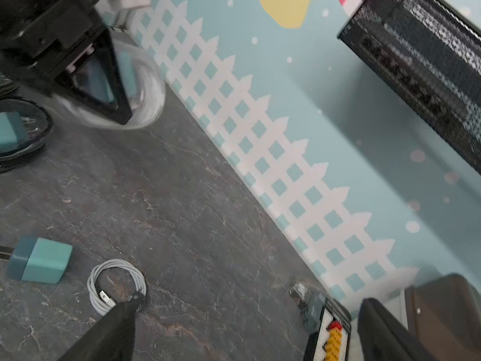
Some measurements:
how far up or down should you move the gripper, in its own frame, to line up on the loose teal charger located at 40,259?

3.8 inches down

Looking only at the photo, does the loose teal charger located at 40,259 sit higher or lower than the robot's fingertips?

higher

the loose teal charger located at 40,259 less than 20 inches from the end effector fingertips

yes

